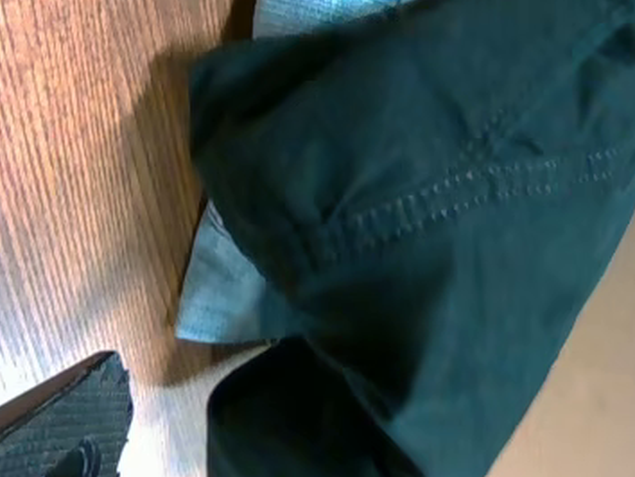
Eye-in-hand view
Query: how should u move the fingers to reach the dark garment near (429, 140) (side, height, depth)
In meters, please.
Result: 0.009 to the right, then 0.007 up, then 0.085 forward
